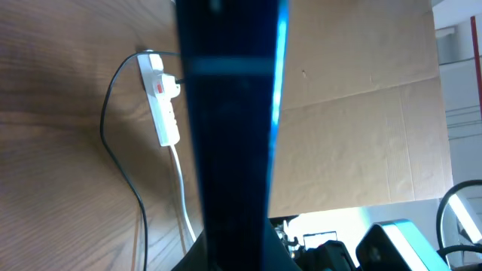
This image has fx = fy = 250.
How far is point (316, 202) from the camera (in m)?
0.940
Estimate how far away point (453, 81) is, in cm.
269.7
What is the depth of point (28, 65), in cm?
28.3
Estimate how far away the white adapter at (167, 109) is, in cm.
53.8
